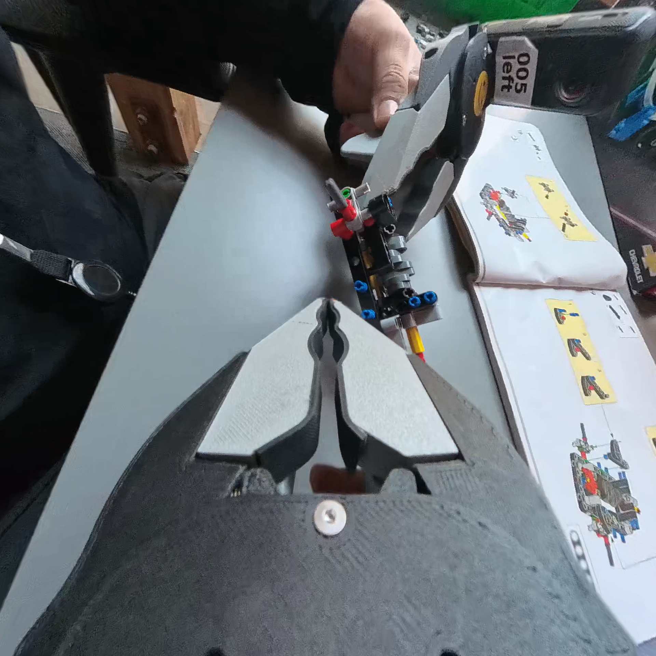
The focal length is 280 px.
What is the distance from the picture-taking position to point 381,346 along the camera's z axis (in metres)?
0.100

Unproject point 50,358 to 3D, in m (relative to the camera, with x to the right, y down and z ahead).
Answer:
(-0.172, 0.019, 0.170)

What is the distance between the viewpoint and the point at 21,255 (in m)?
0.154

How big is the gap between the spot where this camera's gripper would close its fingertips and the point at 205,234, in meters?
0.122

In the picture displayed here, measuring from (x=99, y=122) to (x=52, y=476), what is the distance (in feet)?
1.339

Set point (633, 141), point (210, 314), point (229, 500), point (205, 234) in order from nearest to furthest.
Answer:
point (229, 500), point (210, 314), point (205, 234), point (633, 141)

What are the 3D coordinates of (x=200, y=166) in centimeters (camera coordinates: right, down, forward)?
(-10.6, -13.4, 22.9)

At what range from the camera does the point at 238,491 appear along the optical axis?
0.059 meters

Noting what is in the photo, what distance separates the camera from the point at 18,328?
155mm

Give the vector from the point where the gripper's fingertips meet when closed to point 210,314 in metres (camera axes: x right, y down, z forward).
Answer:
(-0.080, 0.005, 0.035)

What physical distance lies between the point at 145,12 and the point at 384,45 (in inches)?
8.81

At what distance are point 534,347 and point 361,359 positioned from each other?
227 mm

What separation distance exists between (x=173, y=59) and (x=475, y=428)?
0.397 meters

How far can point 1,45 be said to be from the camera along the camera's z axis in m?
0.160

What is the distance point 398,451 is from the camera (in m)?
0.065

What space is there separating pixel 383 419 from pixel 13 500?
0.974 feet

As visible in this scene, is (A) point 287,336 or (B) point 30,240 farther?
(B) point 30,240

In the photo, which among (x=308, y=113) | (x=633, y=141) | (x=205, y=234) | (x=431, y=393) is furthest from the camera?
(x=633, y=141)

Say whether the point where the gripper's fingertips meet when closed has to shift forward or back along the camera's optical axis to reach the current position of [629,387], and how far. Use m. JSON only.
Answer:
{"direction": "forward", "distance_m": 0.101}

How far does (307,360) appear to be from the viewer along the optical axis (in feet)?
0.309

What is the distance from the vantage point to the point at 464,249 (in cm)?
27.1

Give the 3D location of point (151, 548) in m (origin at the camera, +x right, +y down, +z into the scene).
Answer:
(-0.029, 0.037, 0.046)

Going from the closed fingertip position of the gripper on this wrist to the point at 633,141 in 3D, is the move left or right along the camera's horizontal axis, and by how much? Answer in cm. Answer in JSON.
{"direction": "right", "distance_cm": 40.3}

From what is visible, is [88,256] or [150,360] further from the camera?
[88,256]

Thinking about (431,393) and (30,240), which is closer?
(431,393)

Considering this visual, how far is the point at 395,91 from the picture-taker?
183mm

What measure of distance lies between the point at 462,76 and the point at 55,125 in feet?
4.716
